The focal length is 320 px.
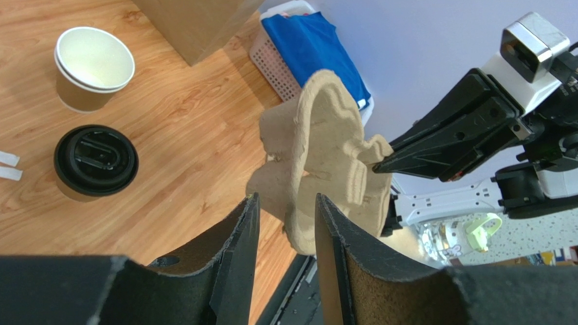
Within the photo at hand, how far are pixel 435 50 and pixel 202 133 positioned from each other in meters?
0.60

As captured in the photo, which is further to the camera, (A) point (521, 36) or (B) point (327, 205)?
(A) point (521, 36)

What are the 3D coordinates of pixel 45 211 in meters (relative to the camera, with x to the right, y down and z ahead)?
(-0.310, 0.062, 0.397)

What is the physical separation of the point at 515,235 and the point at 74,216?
284.8cm

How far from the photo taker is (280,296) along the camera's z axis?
59.3cm

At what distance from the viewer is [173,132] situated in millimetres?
558

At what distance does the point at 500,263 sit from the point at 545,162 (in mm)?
2780

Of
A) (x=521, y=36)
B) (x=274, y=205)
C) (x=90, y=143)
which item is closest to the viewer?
(x=274, y=205)

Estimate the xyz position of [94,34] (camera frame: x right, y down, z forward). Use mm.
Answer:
(-254, -167, 408)

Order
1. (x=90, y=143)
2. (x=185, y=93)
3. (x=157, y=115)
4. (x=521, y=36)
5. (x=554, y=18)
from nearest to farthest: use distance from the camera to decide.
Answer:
1. (x=521, y=36)
2. (x=90, y=143)
3. (x=157, y=115)
4. (x=185, y=93)
5. (x=554, y=18)

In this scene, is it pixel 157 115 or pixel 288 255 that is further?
pixel 288 255

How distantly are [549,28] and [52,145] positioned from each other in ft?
1.84

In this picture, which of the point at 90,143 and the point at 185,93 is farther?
the point at 185,93

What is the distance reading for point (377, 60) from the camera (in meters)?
0.86

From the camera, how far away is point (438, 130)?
297mm

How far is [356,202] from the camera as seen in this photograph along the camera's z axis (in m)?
0.23

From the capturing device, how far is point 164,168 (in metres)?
0.52

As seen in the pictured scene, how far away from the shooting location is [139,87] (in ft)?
1.78

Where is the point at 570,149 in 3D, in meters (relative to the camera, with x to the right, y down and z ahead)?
(0.311, -0.015, 0.345)

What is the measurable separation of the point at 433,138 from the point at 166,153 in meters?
0.42

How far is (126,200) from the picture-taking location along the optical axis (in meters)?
0.47

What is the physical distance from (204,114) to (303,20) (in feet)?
1.19

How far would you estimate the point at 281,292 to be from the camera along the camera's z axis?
1.958 ft
